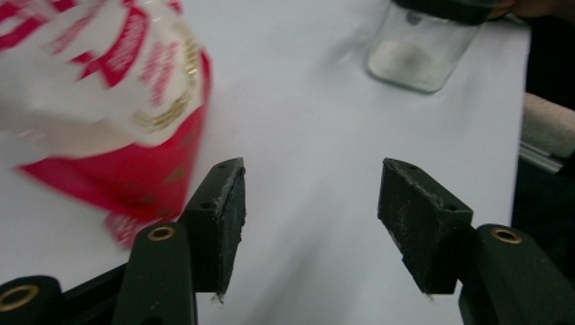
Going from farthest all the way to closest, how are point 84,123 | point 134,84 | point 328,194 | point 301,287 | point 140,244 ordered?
point 328,194 → point 301,287 → point 134,84 → point 84,123 → point 140,244

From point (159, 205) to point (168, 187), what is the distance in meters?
0.01

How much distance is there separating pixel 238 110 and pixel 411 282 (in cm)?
16.3

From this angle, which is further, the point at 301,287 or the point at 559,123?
the point at 559,123

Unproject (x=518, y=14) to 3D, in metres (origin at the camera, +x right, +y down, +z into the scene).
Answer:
(0.317, -0.202, 0.398)

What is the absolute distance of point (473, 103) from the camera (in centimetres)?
27.2

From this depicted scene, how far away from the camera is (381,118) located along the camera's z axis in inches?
9.52

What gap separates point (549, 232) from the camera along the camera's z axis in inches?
11.56

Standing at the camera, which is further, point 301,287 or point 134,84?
point 301,287

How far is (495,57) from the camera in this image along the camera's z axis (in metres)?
0.34

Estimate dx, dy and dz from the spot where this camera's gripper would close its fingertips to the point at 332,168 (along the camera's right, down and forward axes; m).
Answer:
(0.021, -0.002, 0.089)

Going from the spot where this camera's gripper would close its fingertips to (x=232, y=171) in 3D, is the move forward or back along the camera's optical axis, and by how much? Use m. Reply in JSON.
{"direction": "back", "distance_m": 0.019}

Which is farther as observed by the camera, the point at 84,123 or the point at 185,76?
the point at 185,76

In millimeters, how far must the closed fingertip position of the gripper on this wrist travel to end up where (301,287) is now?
68

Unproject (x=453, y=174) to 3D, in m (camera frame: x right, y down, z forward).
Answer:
(0.122, 0.009, 0.212)

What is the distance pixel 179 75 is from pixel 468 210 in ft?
0.44

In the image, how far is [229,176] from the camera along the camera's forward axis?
0.293 feet

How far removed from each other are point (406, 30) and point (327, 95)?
0.263 feet

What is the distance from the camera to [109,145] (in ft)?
0.35

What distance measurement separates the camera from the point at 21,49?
85mm

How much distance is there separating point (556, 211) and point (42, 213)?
445mm

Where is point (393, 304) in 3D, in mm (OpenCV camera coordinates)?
(55, 73, 149)

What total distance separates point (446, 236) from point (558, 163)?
1.55m

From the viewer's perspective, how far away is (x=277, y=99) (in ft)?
0.79

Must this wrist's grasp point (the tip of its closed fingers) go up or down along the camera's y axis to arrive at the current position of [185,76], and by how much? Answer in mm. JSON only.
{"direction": "up", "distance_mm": 50}

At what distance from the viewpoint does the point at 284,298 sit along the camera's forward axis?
0.474 ft

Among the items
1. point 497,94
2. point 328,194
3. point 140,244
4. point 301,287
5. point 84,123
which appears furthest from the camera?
point 497,94
